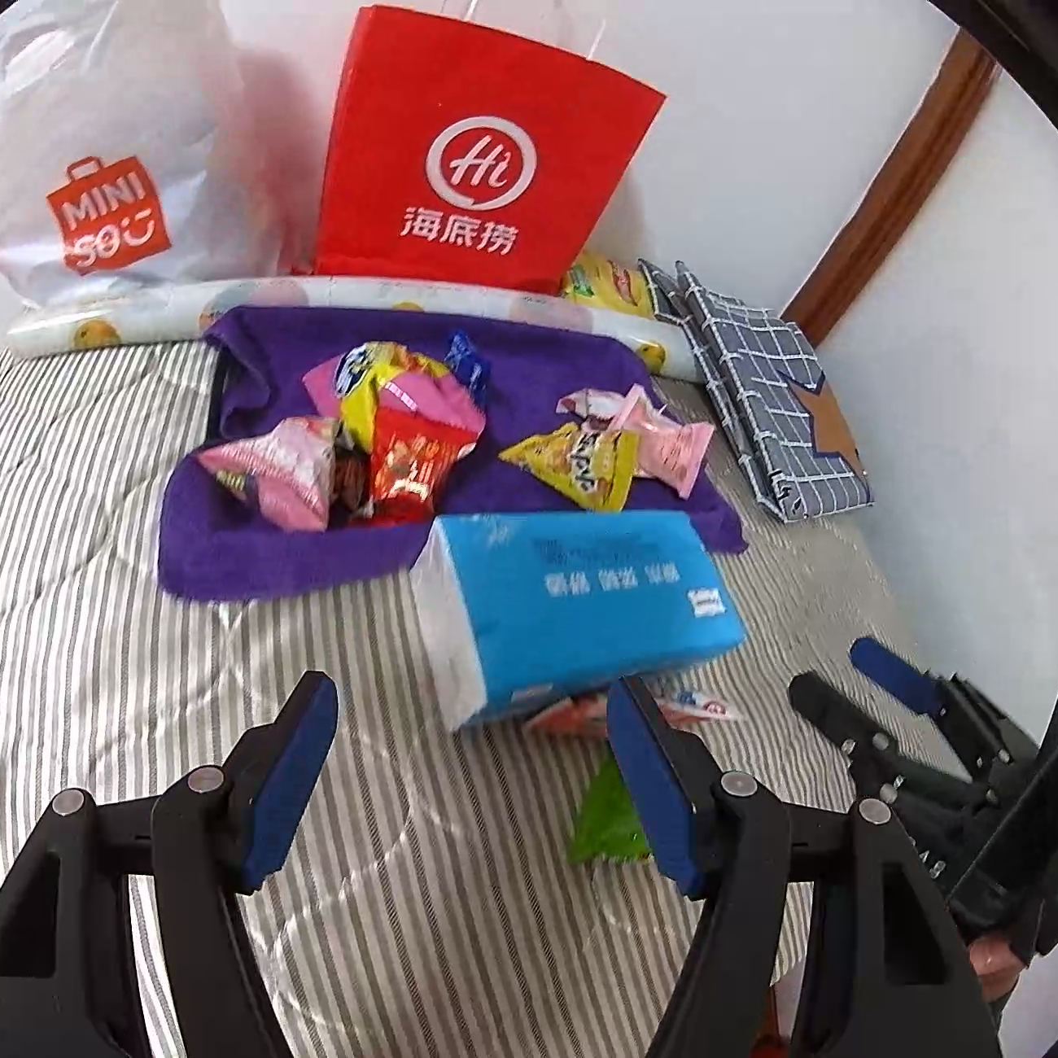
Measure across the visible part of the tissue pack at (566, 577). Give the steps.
Real span ≈ 8.4 cm
Opposite edges: (549, 512), (597, 687)
Span in pixels = √((597 − 549)² + (687 − 512)²) = 181 px
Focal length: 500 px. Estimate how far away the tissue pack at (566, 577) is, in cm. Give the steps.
Depth = focal length × real span ÷ span in pixels = 500 × 8.4 ÷ 181 = 23.2 cm
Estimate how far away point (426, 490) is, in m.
0.256
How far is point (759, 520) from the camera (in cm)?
40.1
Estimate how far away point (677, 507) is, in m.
0.346
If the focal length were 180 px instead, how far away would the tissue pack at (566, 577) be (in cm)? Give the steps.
Depth = focal length × real span ÷ span in pixels = 180 × 8.4 ÷ 181 = 8.4 cm
